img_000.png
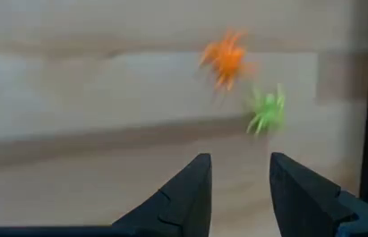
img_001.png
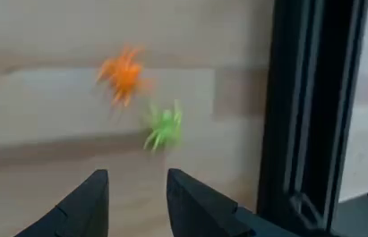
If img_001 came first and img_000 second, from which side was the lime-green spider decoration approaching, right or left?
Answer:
left
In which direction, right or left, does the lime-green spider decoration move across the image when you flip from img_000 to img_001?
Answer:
left
